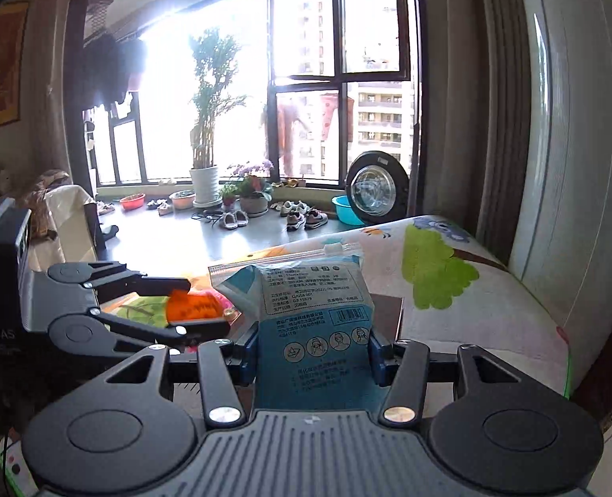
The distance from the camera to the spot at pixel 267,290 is 0.12 m.
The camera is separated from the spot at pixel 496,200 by 0.64 m.
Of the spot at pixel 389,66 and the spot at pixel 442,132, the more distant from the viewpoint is the spot at pixel 389,66.
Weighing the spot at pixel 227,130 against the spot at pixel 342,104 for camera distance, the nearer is the spot at pixel 342,104.
